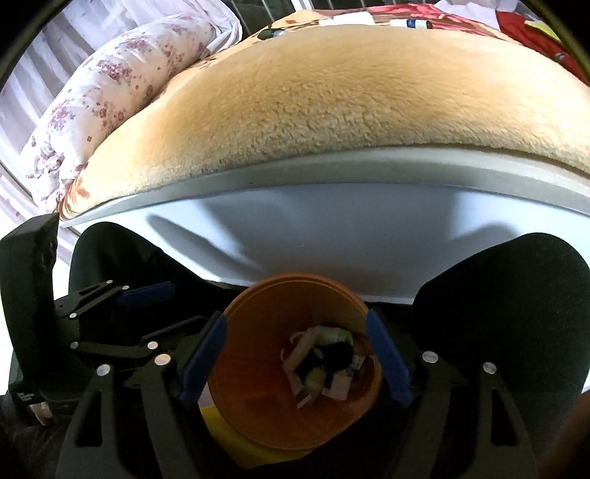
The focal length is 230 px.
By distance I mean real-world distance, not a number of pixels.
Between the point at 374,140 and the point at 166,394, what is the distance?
138mm

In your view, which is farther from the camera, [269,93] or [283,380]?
[283,380]

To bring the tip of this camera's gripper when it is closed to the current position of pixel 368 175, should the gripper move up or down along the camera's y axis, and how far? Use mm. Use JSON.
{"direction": "up", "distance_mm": 87}

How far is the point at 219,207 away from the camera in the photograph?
0.240 m

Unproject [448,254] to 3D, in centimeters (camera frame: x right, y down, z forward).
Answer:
(17.2, -0.2, 21.7)

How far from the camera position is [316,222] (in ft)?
0.748

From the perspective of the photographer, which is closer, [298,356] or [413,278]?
[413,278]

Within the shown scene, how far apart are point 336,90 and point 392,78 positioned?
27 millimetres

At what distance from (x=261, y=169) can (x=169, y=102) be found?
108mm

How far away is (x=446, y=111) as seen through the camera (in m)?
0.070

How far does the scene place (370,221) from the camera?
0.202 meters

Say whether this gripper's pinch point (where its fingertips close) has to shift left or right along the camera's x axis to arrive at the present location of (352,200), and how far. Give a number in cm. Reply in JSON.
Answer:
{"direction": "right", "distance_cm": 4.5}

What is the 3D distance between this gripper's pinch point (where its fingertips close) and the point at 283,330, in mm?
335

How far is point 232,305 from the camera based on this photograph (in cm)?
31.1

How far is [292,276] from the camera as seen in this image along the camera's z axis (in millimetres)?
311

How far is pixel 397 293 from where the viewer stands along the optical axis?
373 mm

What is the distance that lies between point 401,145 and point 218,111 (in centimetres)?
10.7

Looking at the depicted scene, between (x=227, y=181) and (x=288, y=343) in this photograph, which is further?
(x=288, y=343)

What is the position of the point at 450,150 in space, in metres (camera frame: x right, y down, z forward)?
(0.082, -0.056, 0.091)

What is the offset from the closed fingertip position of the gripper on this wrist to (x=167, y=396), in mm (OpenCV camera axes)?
(-41, 7, -78)

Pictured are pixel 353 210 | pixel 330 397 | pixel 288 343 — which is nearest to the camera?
pixel 353 210

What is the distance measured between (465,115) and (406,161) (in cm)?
4.8

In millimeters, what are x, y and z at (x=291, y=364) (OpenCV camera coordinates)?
(-12, 237, 453)

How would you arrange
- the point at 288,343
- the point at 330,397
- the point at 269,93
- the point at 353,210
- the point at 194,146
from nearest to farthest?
the point at 269,93
the point at 194,146
the point at 353,210
the point at 330,397
the point at 288,343

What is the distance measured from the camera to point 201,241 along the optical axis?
35.6 centimetres

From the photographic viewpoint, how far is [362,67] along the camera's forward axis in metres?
0.074

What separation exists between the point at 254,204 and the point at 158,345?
0.522 feet
